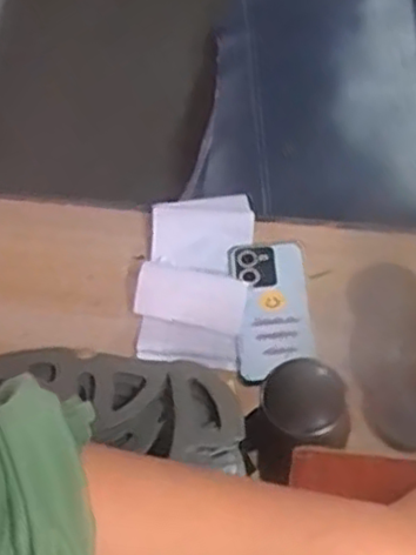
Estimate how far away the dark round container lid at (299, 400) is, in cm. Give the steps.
Edges: (260, 402), (345, 401)
Actual span: about 6.1 cm
Span in the image = sqrt((345 - 260)^2 + (402 - 401)^2) = 85 px
Focal length: about 780 px
Depth = focal length * actual span / span in the image = 780 * 6.1 / 85 = 56.0 cm
